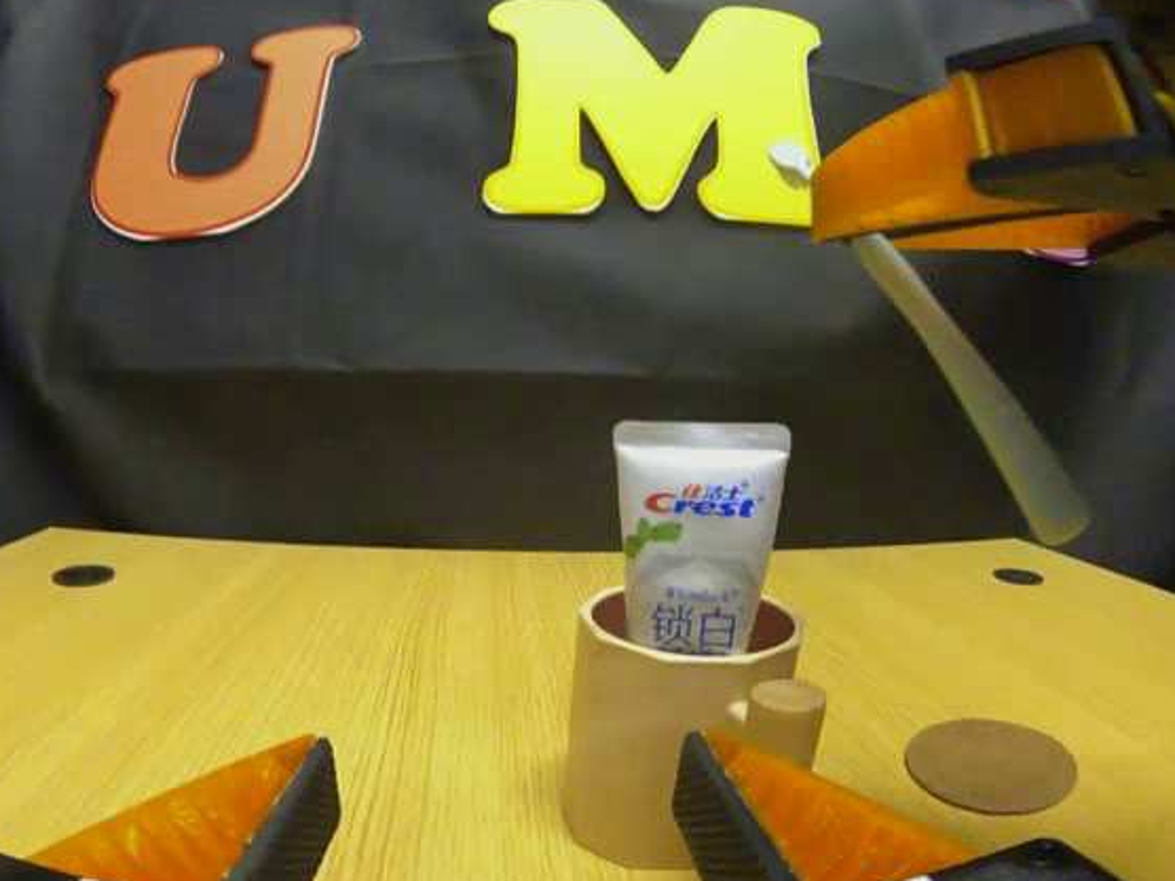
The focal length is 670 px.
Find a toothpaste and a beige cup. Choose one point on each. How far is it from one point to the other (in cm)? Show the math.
Toothpaste: pixel (696, 470), depth ≈ 17.0 cm
Beige cup: pixel (649, 696), depth ≈ 18.4 cm
Offset in the image plane ≈ 7.4 cm
Depth offset = 18.4 - 17.0 = 1.4 cm
Straight-line distance = sqrt(offset in the image plane^2 + depth offset^2) = sqrt(7.4^2 + 1.4^2) = 7.5 cm
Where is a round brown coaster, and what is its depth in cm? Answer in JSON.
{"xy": [987, 765], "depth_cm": 22.6}
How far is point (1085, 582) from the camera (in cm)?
46.6
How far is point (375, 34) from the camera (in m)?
0.53
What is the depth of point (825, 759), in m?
0.26
